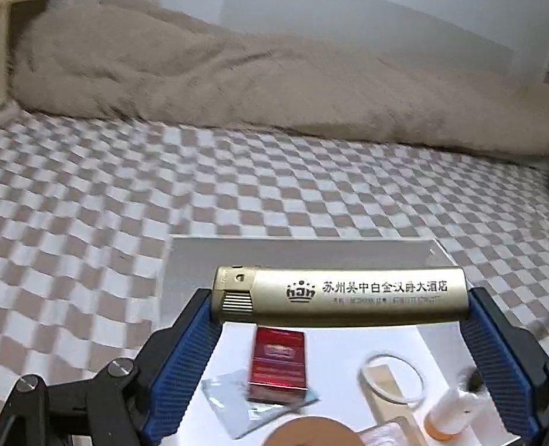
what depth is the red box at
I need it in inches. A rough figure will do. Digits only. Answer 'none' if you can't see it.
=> 14
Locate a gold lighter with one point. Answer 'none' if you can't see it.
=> (340, 295)
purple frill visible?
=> No.
